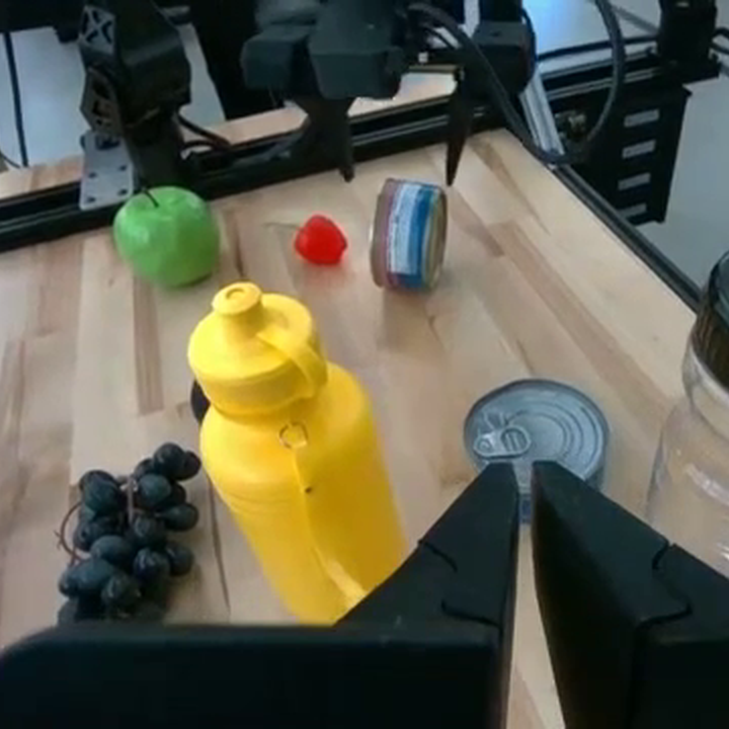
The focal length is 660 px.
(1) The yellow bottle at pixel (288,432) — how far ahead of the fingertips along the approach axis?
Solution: Approximately 127 mm
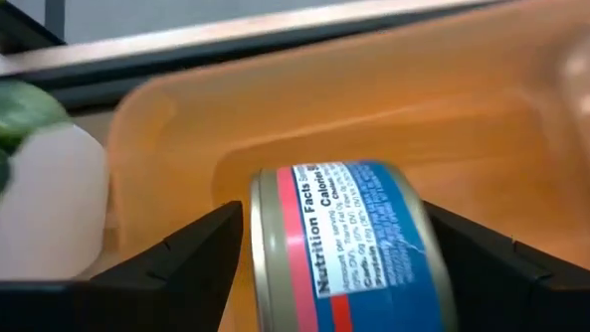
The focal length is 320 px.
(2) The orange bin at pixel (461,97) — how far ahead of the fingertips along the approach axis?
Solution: Approximately 65 mm
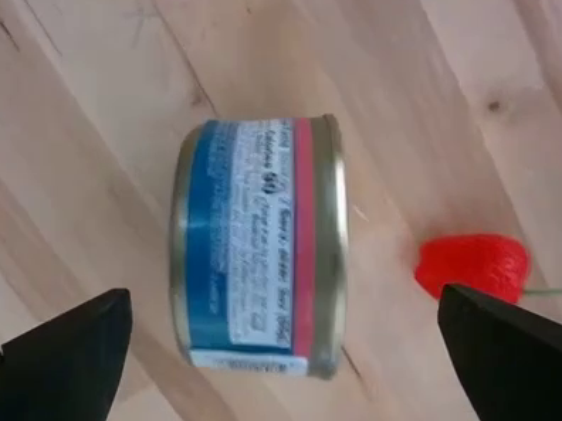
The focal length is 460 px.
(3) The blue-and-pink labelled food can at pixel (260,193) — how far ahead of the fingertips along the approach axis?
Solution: Approximately 18 mm
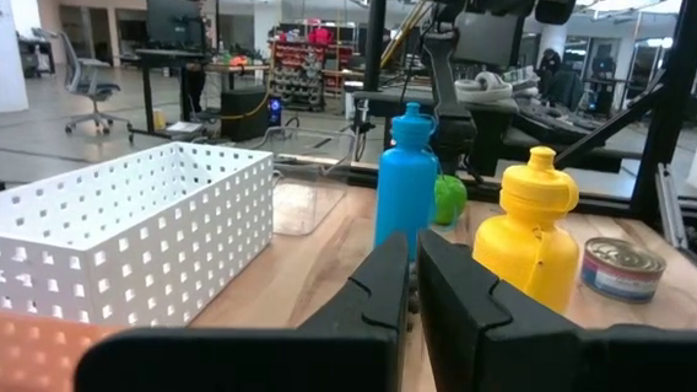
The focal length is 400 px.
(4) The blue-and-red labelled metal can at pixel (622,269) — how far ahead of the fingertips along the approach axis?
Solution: Approximately 287 mm
